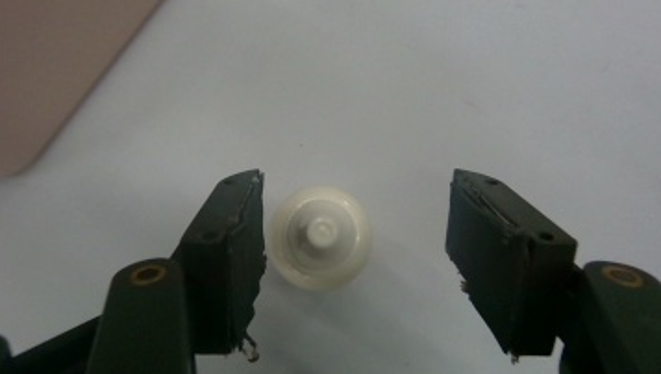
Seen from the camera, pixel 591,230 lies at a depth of 17.1 cm.
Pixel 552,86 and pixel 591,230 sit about 6.5 cm from each other.
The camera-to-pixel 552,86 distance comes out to 17.9 cm.
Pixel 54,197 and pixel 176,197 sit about 5.2 cm from each other.
